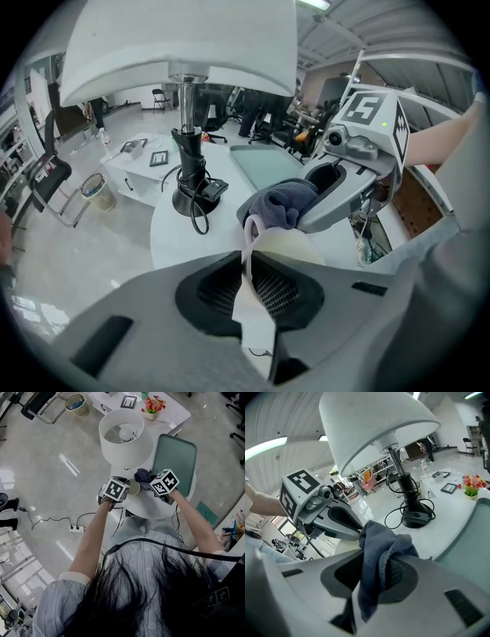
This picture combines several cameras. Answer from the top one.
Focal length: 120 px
What's the depth to the surface at (254, 129)? (in mm) Leave out the unit.
=> 2042
In this picture, how far from the camera is the surface at (235, 235)? (in mm) Leave out the unit.
=> 193
Please tell me the depth of the mug at (291, 246) as seen from the camera. (in mm) Leave out the unit.
=> 118
What distance separates the lamp at (189, 164) from the camera? (in mm) Leave out the unit.
=> 156
